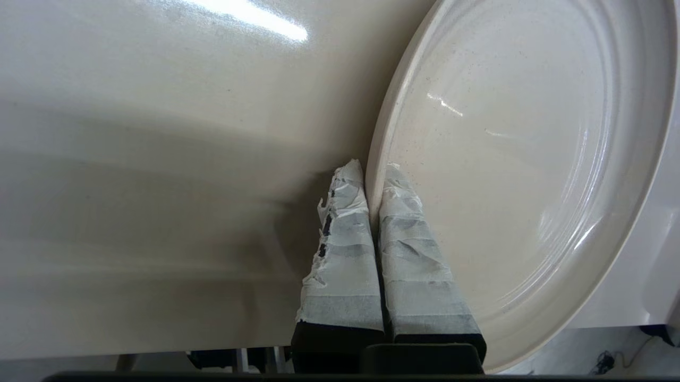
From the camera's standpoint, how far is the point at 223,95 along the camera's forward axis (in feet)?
0.450

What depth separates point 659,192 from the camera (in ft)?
0.958

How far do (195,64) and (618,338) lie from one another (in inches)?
134.58

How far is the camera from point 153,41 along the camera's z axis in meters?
0.130

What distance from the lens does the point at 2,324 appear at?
101mm

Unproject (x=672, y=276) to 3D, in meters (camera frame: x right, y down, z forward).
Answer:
(0.333, 0.081, 0.340)

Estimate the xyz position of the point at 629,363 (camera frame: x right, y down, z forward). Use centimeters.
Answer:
(224.6, 130.0, 262.5)

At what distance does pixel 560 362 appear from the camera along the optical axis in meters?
2.293

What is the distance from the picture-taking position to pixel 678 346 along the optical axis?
2.504 metres

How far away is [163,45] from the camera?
132 millimetres

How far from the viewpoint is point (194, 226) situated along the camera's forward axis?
13.7 cm
